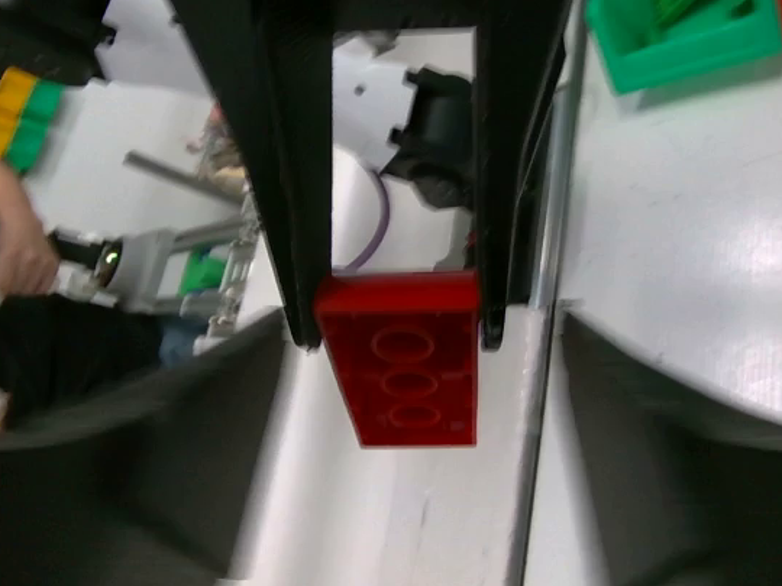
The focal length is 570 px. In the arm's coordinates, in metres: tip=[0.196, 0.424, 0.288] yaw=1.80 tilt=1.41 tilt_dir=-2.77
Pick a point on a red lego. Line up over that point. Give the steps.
Red lego: at (398, 332)
Where the gripper would land: (743, 443)
Error right in the image ≈ 0.023 m (measured in the arm's xy plane; from this camera angle, the point appears left of the landing spot)
Error up in the image ≈ -0.017 m (measured in the arm's xy plane; from this camera angle, the point appears above the landing spot)
Image right, in the arm's axes = (cos(yaw), sin(yaw)) = (cos(1.80), sin(1.80)) = (-0.227, 0.974)
Image up, in the arm's axes = (-sin(yaw), cos(yaw)) = (-0.974, -0.227)
Move = error right × image right + error up × image up = 0.023 × (-0.227, 0.974) + (-0.017) × (-0.974, -0.227) = (0.011, 0.026) m
Target = tip + move = (0.196, 0.424) + (0.011, 0.026) = (0.207, 0.450) m
Distance to move = √(0.011² + 0.026²) = 0.028 m
Lined up to begin with (within 0.02 m)? 0.028 ≥ 0.02, so no
